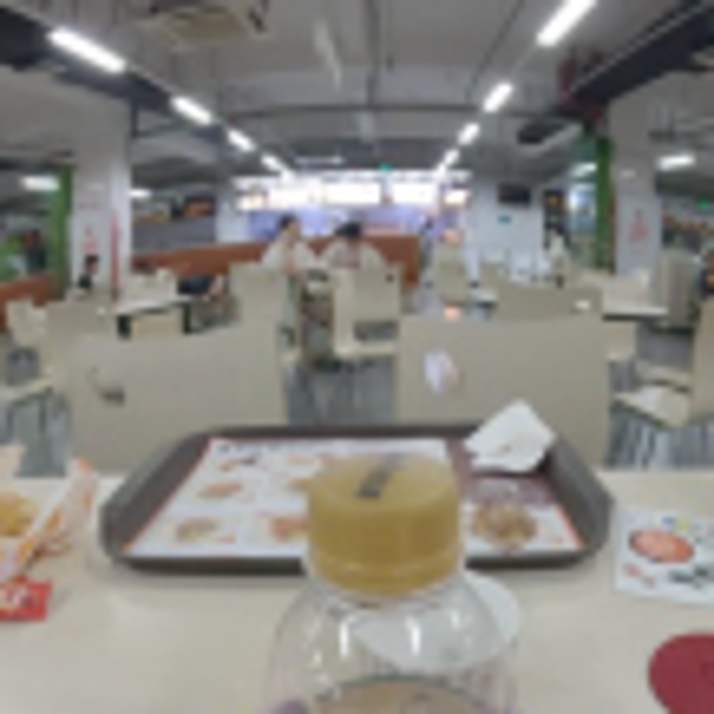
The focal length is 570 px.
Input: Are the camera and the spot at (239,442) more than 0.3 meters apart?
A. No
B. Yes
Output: B.
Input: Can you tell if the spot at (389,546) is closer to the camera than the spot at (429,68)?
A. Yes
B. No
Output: A.
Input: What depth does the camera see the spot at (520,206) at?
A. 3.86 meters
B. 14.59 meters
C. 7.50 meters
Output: C.
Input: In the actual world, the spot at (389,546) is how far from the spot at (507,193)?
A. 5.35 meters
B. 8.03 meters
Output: B.
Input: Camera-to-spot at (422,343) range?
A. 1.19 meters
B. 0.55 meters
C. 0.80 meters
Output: C.
